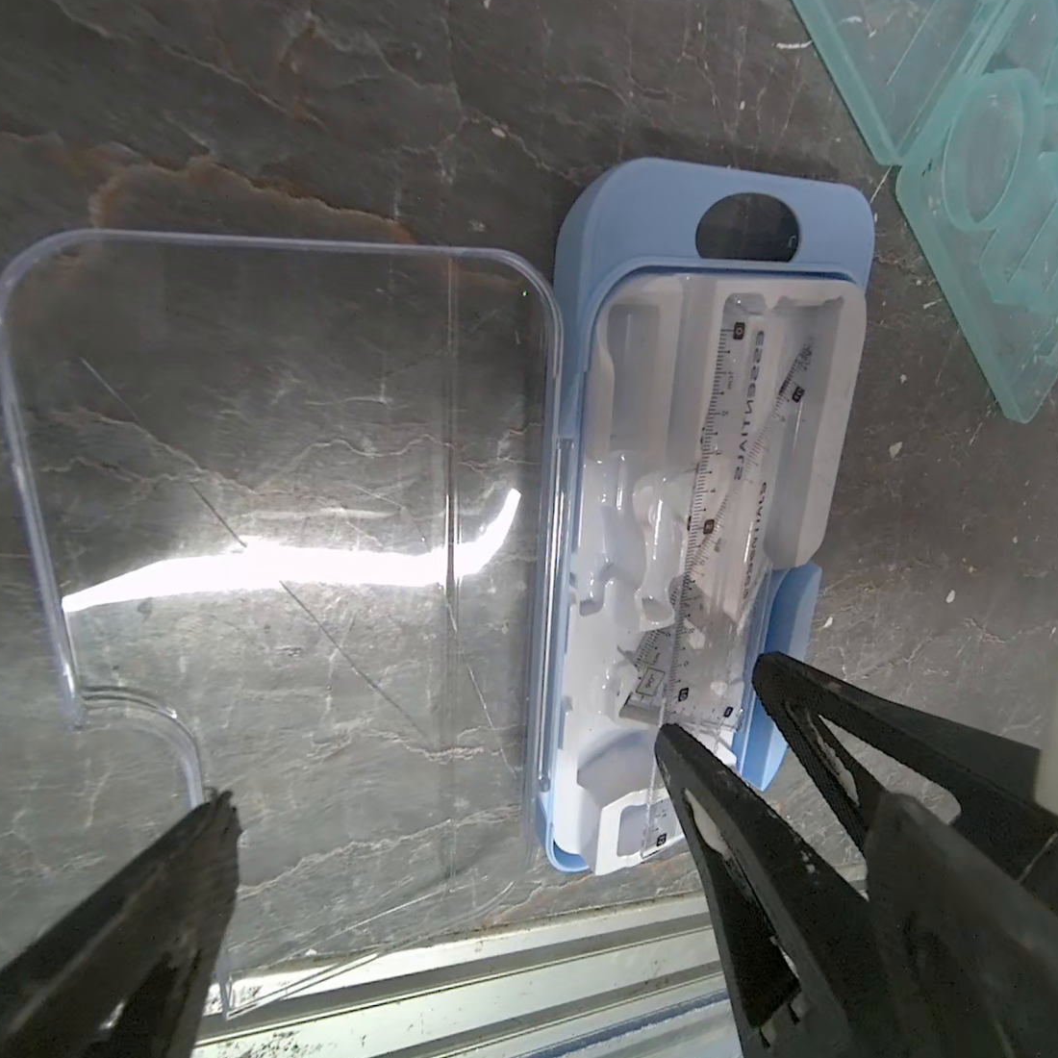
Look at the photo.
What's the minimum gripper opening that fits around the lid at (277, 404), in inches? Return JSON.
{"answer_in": 4.5}
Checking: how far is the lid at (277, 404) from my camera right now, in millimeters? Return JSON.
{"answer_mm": 133}
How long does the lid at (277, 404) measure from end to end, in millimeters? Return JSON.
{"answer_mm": 173}
